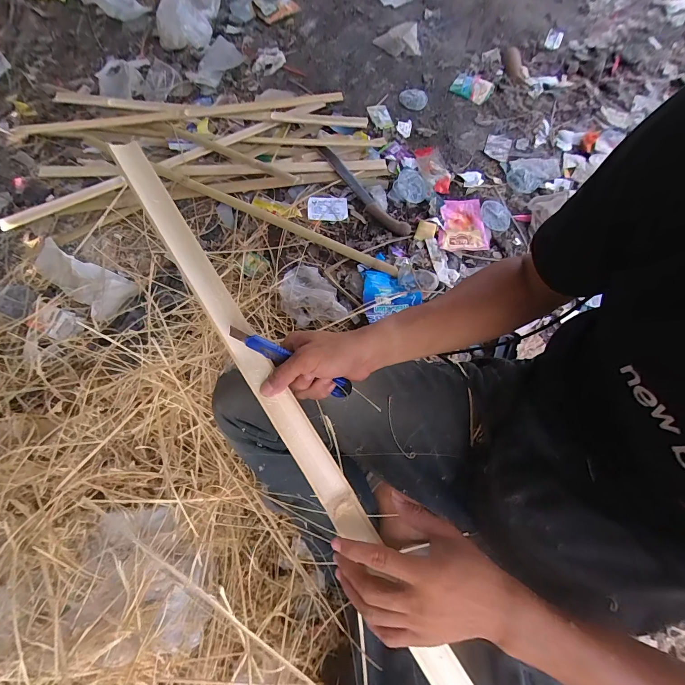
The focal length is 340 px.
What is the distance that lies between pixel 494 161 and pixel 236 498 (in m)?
1.085

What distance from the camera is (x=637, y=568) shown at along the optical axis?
335mm

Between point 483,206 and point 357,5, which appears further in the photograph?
point 357,5

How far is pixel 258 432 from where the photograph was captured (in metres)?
0.466

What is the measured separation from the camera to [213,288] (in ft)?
1.297

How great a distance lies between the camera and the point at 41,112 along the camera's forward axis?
95.8cm

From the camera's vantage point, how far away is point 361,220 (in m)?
0.889

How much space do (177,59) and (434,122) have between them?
0.816 m

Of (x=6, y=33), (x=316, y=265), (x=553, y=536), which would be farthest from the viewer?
(x=6, y=33)

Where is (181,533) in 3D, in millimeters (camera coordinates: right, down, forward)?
(-261, 310, 544)

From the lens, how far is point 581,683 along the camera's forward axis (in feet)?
0.935

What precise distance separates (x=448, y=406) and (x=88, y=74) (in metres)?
1.389

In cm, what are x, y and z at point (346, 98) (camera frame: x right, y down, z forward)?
(1.2, -73.6, 101.1)

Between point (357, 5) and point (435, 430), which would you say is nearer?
point (435, 430)

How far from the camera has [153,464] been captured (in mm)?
569

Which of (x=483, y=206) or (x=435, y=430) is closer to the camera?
(x=435, y=430)

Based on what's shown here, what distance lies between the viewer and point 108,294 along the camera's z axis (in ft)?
2.478

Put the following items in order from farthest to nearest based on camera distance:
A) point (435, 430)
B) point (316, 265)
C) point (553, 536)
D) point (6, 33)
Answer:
point (6, 33)
point (316, 265)
point (435, 430)
point (553, 536)

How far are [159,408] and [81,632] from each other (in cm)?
31.5

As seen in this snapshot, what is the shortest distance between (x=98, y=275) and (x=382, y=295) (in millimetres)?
653

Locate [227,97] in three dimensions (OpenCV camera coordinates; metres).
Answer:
(-0.348, -0.745, 1.014)

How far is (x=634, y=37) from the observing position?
1231 mm

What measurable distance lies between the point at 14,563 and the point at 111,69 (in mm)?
1273
